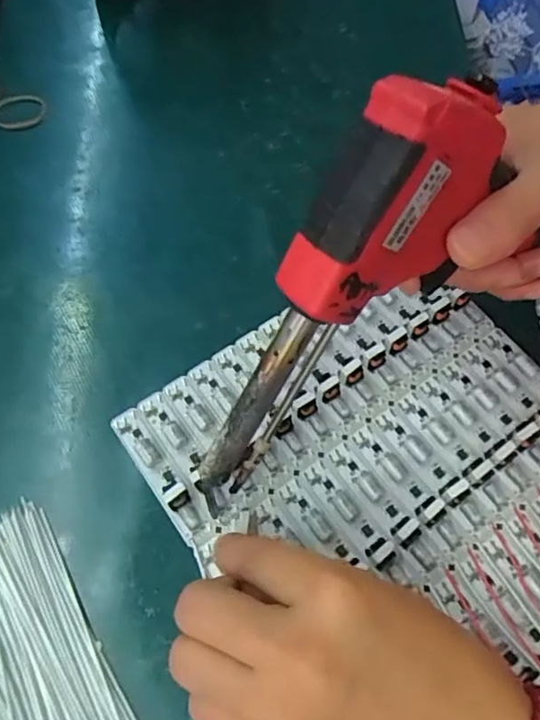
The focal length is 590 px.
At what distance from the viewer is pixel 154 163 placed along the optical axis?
0.36 m

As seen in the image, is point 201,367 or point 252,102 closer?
point 201,367

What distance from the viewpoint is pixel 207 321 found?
319 millimetres

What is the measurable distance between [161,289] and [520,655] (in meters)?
0.25

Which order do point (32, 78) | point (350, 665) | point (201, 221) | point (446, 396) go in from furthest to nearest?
1. point (32, 78)
2. point (201, 221)
3. point (446, 396)
4. point (350, 665)

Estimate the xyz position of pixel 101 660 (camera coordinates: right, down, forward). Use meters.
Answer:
(-0.072, 0.127, 0.251)

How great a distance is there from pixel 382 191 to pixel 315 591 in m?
0.13

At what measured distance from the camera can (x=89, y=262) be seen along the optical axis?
33.6 cm

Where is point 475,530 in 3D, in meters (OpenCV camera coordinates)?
(0.095, 0.079, 0.270)

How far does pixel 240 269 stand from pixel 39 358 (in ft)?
0.39

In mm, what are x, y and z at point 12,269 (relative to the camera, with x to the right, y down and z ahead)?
(-142, -50, 327)

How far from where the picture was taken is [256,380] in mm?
229

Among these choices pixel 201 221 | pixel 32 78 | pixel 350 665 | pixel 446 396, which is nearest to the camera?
pixel 350 665

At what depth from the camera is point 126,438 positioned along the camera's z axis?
11.40 inches

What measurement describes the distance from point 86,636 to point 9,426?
0.11 metres

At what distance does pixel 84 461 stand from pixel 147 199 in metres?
0.16

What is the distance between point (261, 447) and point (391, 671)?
103 mm

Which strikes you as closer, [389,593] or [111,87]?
[389,593]

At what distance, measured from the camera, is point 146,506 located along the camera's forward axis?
27.7cm

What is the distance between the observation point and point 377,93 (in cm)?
18.7

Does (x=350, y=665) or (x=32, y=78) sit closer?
(x=350, y=665)

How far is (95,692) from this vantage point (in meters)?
0.24

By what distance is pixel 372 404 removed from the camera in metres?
0.30
